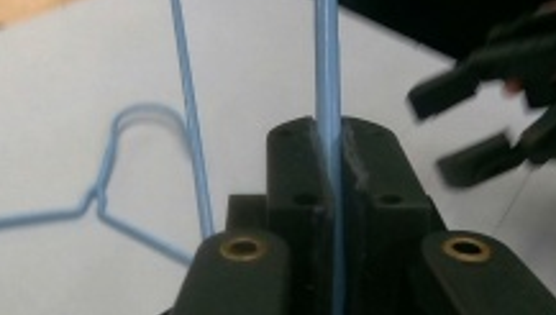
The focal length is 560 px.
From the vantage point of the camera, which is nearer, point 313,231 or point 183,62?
point 313,231

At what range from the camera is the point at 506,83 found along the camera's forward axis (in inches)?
13.31

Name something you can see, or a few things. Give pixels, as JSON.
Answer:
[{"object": "thin blue wire", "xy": [329, 75]}]

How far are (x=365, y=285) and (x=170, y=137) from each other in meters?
0.31

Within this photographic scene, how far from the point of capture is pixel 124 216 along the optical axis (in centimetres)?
31.8

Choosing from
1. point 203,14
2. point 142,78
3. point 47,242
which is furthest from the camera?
point 203,14

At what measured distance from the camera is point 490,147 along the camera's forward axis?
11.14 inches

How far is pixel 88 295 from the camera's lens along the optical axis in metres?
0.28

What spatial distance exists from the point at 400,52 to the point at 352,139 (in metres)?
0.43

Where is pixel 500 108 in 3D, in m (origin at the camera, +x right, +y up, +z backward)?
(0.186, 0.040, -0.466)

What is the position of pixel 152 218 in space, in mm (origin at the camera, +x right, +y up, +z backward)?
(-72, -36, -320)

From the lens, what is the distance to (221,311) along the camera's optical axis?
0.07 metres

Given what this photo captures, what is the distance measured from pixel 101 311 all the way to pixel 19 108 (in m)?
0.17

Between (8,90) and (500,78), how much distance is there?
12.67 inches

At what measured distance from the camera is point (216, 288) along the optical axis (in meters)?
0.07

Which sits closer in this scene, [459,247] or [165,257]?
[459,247]

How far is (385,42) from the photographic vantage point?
524 mm

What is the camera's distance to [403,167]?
95 mm
